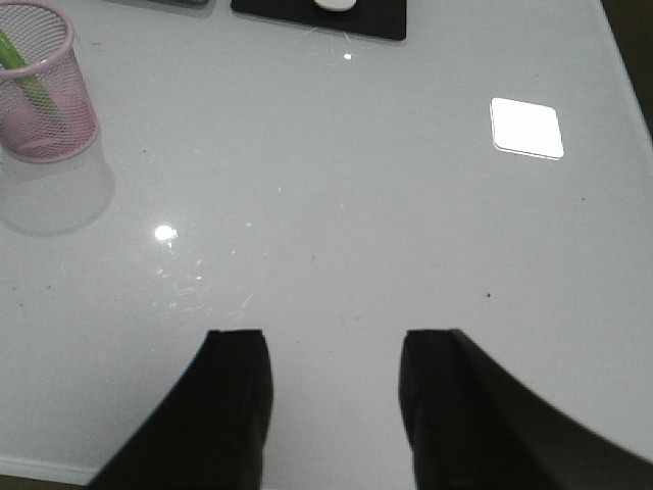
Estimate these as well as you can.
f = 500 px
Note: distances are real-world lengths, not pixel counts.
**Question:** Between the spot at pixel 619,330 and the spot at pixel 206,251, what's the distance? Round it. Say it as you would aloud.
**Answer:** thirty-five centimetres

**Question:** hey which is further back, the spot at pixel 624,307 or the spot at pixel 479,88
**Answer:** the spot at pixel 479,88

**Question:** does the camera sit more than 20 centimetres from the spot at pixel 619,330
**Answer:** yep

**Question:** Does the spot at pixel 150,267 fall at a range of less than 67 centimetres from the camera?
**Answer:** yep

